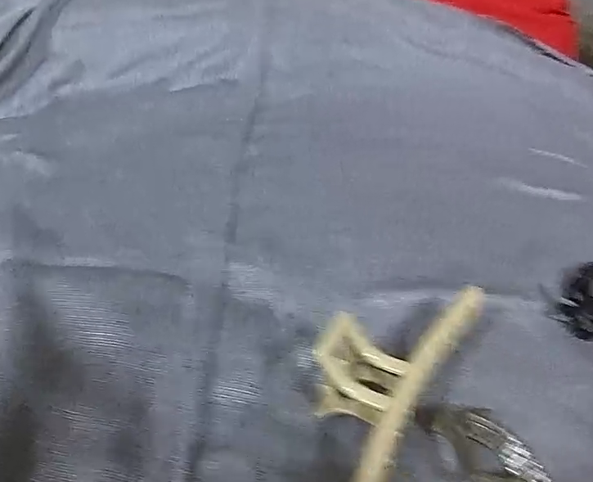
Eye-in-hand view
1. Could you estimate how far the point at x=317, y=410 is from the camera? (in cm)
20.8 centimetres
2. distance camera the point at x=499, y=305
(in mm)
256 millimetres
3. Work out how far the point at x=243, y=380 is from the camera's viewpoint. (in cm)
21.4 centimetres
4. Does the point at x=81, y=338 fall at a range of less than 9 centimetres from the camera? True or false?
false
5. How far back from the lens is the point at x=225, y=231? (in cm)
28.4 centimetres
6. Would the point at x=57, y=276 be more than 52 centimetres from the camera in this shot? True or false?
false
